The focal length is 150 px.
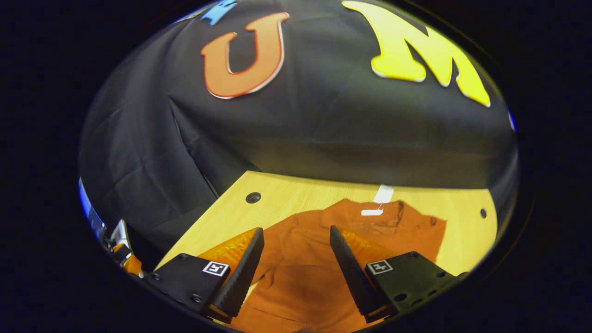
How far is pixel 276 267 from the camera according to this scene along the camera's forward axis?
0.830 ft

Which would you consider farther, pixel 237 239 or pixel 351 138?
pixel 351 138

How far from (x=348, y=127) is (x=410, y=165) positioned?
21.4cm

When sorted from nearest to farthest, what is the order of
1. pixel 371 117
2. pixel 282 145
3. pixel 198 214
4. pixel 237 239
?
1. pixel 237 239
2. pixel 371 117
3. pixel 282 145
4. pixel 198 214

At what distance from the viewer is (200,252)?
0.943 ft

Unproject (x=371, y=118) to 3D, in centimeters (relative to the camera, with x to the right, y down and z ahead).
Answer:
(15.8, -12.7, 27.2)

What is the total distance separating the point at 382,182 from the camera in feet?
1.375

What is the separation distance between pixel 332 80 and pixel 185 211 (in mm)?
916

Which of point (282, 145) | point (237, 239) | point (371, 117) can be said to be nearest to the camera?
point (237, 239)

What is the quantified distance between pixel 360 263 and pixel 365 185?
0.413 meters

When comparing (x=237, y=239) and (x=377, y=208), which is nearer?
(x=237, y=239)

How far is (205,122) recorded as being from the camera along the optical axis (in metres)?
0.402

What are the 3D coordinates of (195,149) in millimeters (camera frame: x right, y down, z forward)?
(-428, -100, 516)

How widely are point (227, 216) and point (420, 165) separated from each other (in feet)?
1.965

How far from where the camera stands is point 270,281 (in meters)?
0.216

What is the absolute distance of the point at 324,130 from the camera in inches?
13.28

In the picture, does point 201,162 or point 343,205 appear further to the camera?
point 201,162

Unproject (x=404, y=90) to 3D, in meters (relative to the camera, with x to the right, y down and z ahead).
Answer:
(0.218, -0.182, 0.198)

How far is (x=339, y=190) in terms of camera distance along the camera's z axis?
1.490 feet

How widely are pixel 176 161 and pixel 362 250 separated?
0.722 m

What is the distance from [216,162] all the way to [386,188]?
2.183 ft

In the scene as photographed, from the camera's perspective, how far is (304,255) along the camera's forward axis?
275 mm

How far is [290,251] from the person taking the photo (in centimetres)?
28.7
